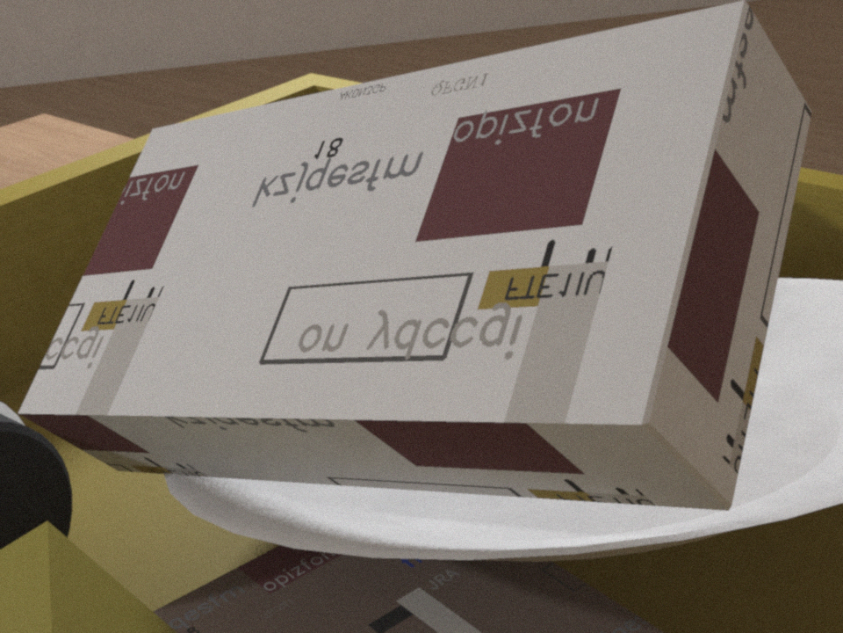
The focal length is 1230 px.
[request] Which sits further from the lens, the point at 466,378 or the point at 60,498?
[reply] The point at 60,498.
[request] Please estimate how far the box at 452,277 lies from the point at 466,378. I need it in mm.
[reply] 25mm.
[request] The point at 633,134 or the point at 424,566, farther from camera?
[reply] The point at 424,566.
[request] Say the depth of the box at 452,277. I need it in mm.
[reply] 244mm.
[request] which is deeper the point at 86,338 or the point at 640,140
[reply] The point at 86,338.
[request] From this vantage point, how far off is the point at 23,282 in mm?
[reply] 460mm.
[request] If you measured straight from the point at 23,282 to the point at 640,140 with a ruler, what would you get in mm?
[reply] 297mm.
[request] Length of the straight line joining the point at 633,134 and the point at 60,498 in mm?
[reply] 191mm.
